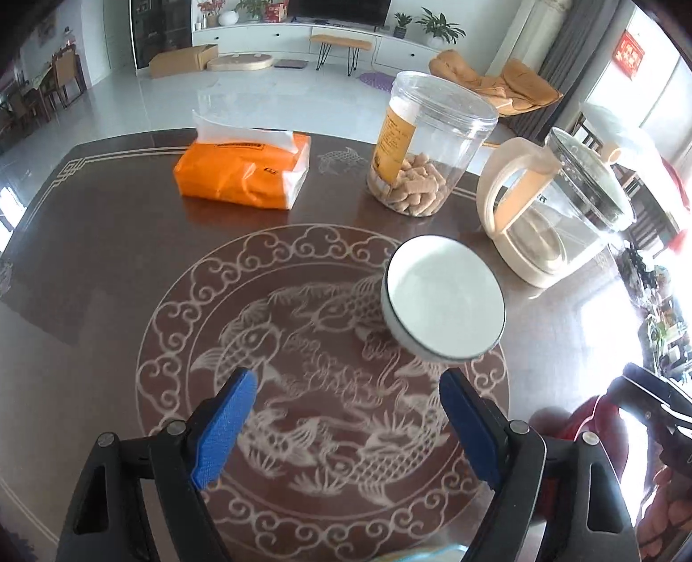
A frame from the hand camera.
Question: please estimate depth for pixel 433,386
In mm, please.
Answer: 226 mm

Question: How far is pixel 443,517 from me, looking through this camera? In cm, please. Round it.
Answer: 16 cm

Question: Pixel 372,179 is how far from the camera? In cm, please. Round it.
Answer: 31 cm

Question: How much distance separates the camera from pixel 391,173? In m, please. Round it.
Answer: 0.28 m

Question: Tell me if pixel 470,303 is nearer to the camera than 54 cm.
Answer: yes

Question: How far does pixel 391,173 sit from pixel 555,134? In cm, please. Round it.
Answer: 20 cm

